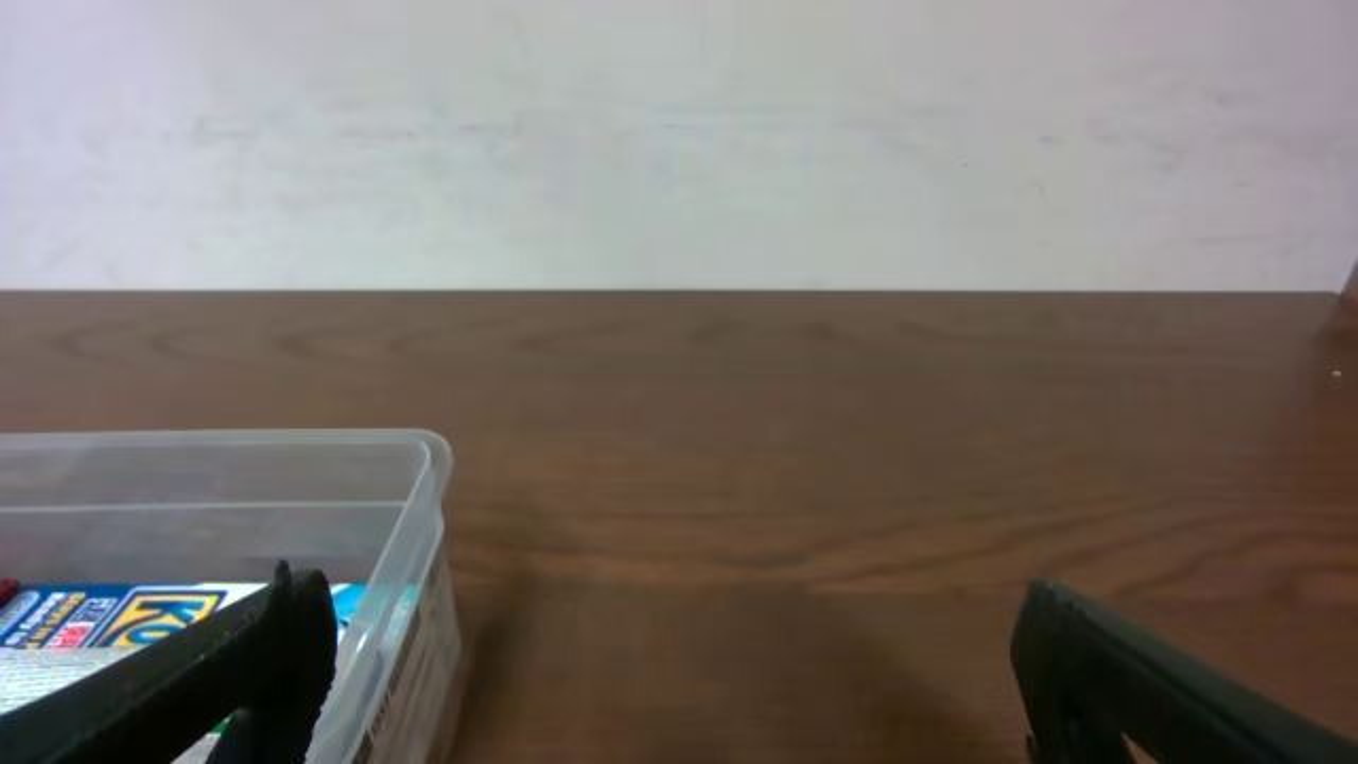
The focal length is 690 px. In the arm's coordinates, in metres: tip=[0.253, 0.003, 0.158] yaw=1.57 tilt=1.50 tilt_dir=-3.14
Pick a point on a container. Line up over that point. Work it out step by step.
Container: pixel (138, 508)
Going straight down, the gripper lands: below the image
Error right in the image ≈ -0.222 m
Error up in the image ≈ 0.149 m
Image right, in the arm's axes = (cos(yaw), sin(yaw)) = (cos(1.57), sin(1.57)) = (0.001, 1.000)
Image up, in the arm's axes = (-sin(yaw), cos(yaw)) = (-1.000, 0.001)
Move = error right × image right + error up × image up = -0.222 × (0.001, 1.000) + 0.149 × (-1.000, 0.001) = (-0.149, -0.222) m
New position = tip + move = (0.253, 0.003) + (-0.149, -0.222) = (0.104, -0.219) m
Length of the move = √((-0.149)² + (-0.222)²) = 0.267 m
Lined up before the move (within 0.02 m)? 0.267 ≥ 0.02, so no
